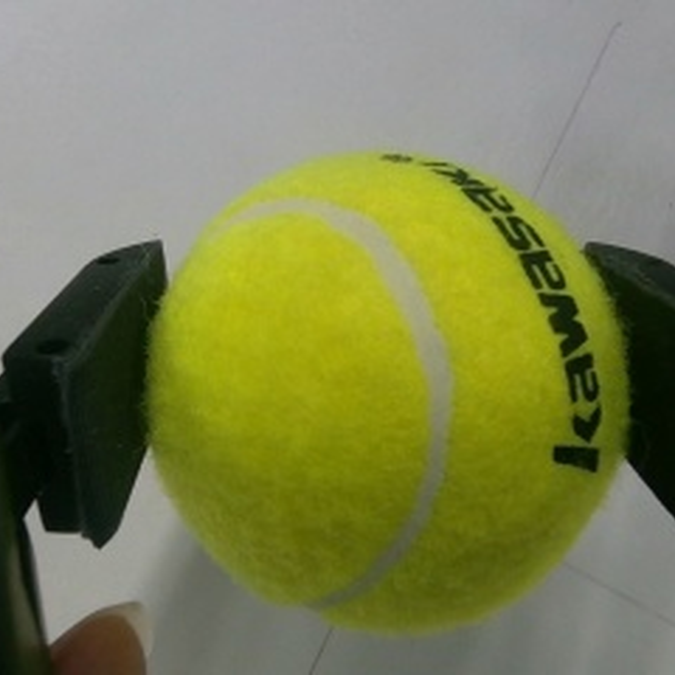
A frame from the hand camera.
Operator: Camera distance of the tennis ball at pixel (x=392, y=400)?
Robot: Approx. 73 mm.
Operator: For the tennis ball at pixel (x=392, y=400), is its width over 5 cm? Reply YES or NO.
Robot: YES.
